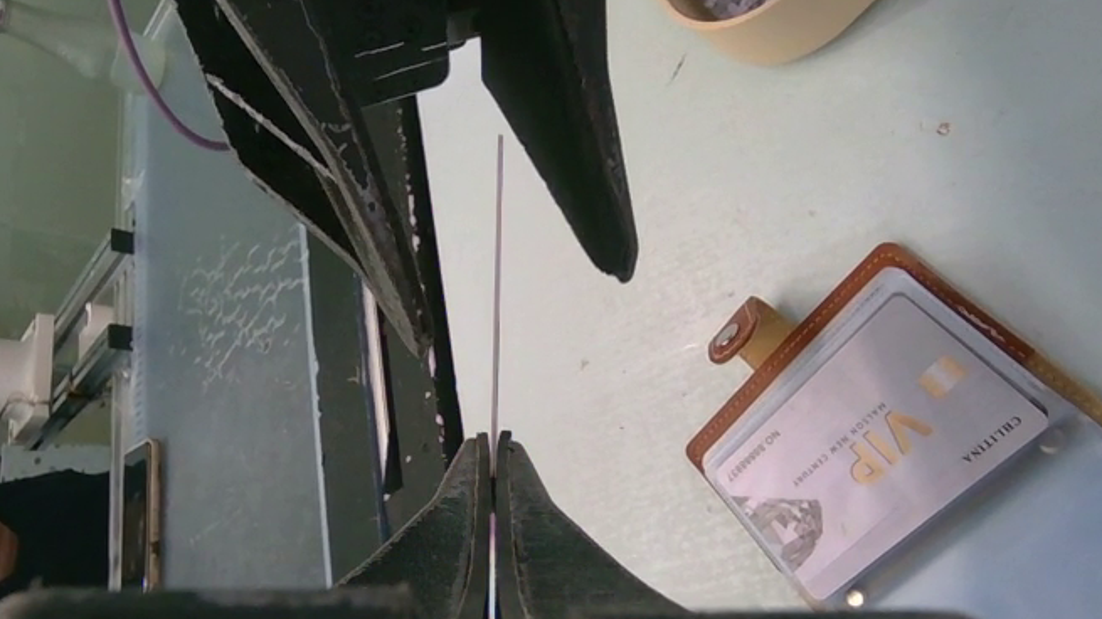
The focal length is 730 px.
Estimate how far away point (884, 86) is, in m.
0.246
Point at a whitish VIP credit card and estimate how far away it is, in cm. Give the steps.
Location: (897, 426)
Edges: (766, 544), (975, 357)
Size in pixels = √((975 − 766)² + (544 − 357)²) = 280 px
True size ≈ 8.5 cm
Depth = focal length × true size ÷ size in pixels = 730 × 8.5 ÷ 280 = 22.2 cm
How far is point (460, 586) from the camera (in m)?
0.079
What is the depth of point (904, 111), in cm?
24.0
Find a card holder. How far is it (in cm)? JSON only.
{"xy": [1027, 525], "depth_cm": 20.2}
